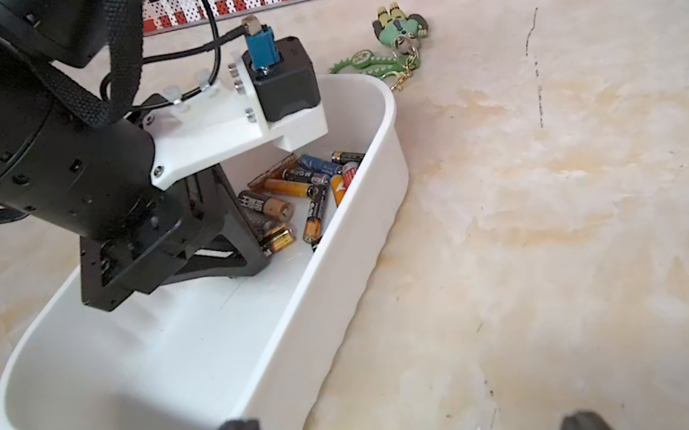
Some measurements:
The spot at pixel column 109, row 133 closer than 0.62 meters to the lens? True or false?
true
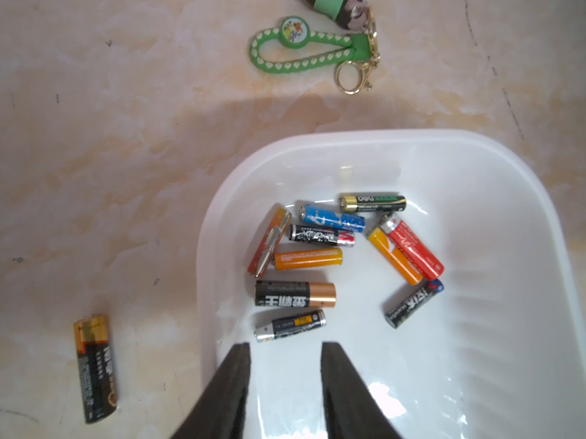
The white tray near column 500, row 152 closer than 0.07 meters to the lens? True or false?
false
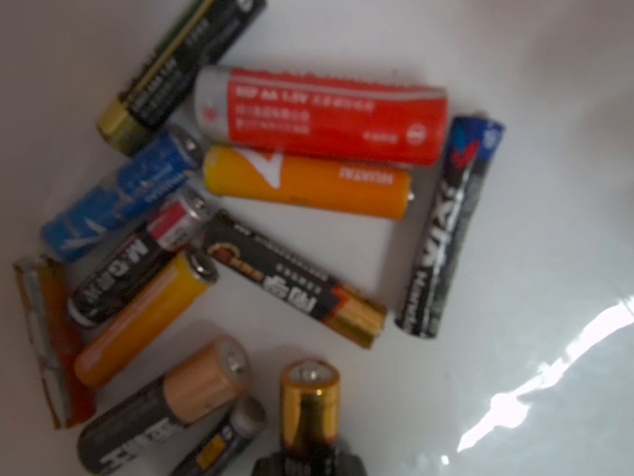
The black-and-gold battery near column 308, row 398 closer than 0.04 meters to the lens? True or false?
false
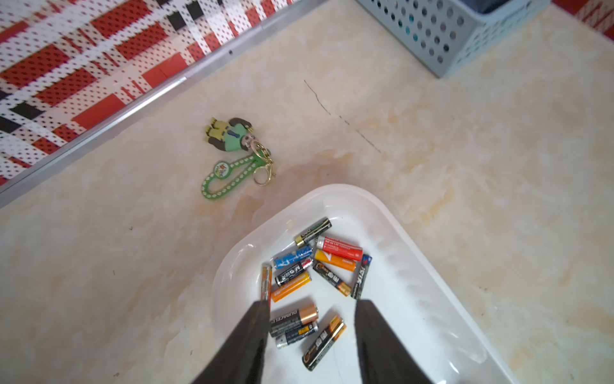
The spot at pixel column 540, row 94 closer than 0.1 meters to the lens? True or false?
false
